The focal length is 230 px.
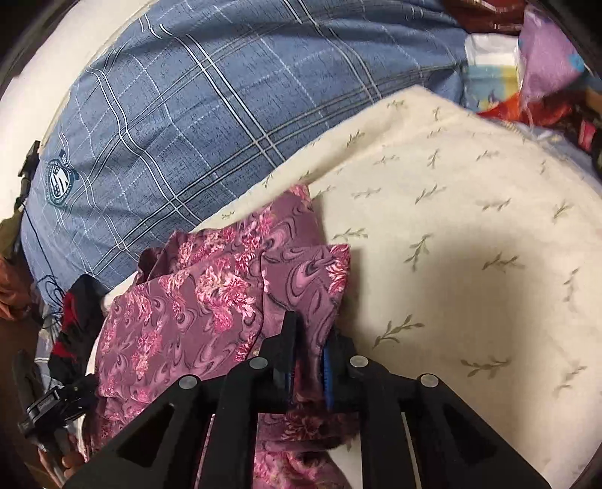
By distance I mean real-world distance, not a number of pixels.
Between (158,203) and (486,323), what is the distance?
36.6 centimetres

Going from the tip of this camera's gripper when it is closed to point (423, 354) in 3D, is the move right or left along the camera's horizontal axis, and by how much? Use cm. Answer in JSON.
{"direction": "right", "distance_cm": 5.3}

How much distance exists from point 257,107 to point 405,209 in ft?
0.657

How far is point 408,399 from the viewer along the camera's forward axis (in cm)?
6.1

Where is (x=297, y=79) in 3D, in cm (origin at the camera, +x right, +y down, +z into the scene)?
(-0.7, -20.2, 20.7)

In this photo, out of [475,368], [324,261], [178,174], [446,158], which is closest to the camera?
[475,368]

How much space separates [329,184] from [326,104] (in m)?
0.106

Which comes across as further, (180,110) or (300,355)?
(180,110)

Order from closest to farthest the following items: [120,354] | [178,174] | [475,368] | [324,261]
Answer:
[475,368] → [324,261] → [120,354] → [178,174]

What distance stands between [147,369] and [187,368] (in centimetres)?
6.8

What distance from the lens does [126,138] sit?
0.223 metres

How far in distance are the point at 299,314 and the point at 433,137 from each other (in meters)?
0.204

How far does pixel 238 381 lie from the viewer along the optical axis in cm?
6.6

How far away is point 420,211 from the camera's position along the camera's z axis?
137mm

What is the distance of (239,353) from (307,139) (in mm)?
230

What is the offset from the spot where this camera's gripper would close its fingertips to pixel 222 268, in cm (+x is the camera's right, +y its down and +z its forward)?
(-6.1, -2.8, 3.5)

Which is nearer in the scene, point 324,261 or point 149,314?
point 324,261

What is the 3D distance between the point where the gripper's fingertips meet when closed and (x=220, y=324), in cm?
6.0

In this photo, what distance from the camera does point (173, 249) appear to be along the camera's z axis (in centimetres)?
24.4

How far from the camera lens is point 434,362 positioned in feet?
0.274

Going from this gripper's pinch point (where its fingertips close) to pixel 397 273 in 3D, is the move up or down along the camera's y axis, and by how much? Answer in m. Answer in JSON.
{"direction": "up", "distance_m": 0.028}

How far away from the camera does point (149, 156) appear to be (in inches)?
9.50

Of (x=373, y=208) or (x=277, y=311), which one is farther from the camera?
(x=373, y=208)

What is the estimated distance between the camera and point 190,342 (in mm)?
147

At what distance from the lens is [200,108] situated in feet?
0.709

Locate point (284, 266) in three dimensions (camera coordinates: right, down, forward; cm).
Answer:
(-1.2, 0.6, 13.8)

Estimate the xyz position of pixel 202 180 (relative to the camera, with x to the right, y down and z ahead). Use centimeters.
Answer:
(-12.9, -9.8, 26.4)
